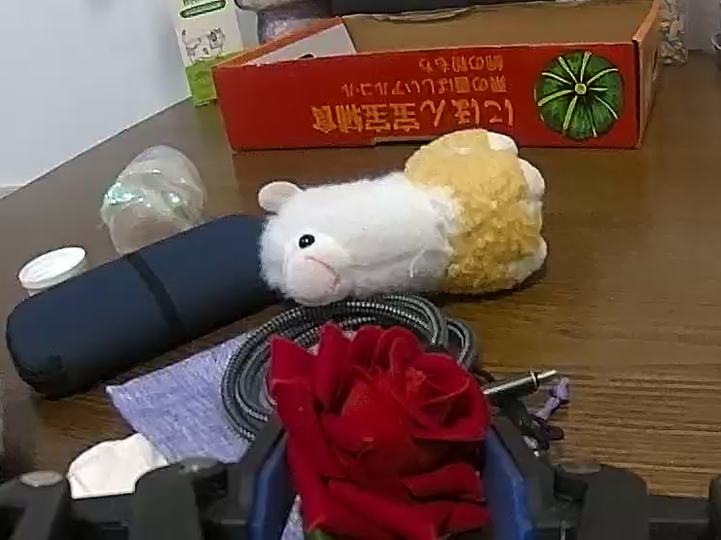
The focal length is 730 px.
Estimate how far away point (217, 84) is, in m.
0.560
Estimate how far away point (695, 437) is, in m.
0.214
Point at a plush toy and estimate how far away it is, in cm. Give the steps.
Location: (455, 222)
Opposite edges: (265, 225), (541, 207)
Apparent span = √((541 − 265)² + (225 − 207)²) = 277 px
Real span ≈ 11.7 cm
Depth = focal length × real span ÷ apparent span = 730 × 11.7 ÷ 277 = 30.8 cm
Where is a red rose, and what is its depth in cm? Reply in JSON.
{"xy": [385, 423], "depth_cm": 12.6}
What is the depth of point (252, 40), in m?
0.836
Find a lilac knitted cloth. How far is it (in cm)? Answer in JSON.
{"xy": [174, 406], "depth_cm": 25.4}
